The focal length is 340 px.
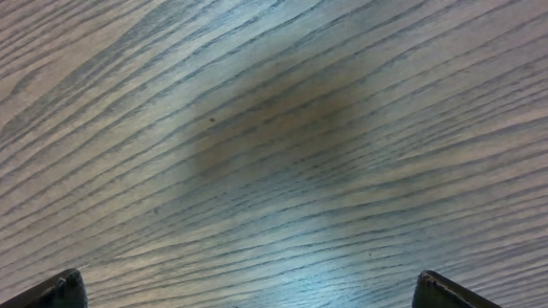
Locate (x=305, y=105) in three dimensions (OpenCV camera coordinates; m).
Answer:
(0.016, -0.025, 0.177)

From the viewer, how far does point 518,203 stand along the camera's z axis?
0.188 metres

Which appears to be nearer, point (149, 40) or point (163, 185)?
point (149, 40)

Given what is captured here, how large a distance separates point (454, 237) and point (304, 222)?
83 mm

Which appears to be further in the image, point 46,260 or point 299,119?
point 46,260

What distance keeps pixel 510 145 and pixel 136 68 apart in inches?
7.69

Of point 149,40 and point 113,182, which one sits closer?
point 149,40

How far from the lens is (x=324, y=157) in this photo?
0.184 m

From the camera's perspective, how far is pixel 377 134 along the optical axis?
0.591 feet

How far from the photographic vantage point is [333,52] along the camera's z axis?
0.170 m

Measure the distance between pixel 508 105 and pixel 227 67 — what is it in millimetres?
139

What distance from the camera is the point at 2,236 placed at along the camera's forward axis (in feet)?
0.674

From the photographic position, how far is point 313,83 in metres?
0.174

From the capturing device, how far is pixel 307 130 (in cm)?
18.1

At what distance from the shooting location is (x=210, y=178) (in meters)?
0.190

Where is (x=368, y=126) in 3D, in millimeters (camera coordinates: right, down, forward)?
(48, -14, 179)

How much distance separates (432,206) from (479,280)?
0.056m

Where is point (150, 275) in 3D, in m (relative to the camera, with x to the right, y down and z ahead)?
(-0.079, 0.077, 0.209)

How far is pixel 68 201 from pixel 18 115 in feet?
0.187

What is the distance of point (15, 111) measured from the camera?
0.599 ft

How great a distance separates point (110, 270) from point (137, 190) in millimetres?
62
